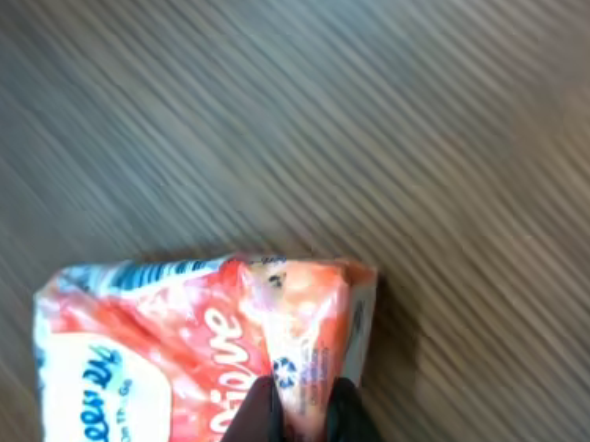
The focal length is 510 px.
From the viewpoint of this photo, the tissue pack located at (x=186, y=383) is 9.4 cm away.
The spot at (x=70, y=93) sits 12.8 cm from the camera.
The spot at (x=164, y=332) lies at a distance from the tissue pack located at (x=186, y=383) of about 1.0 cm.
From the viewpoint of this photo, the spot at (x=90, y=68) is 12.5 cm away.
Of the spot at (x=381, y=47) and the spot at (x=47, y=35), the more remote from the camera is the spot at (x=47, y=35).
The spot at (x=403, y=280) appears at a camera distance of 10.6 cm.
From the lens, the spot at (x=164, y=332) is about 9.4 cm away.
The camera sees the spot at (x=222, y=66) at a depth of 11.3 cm.
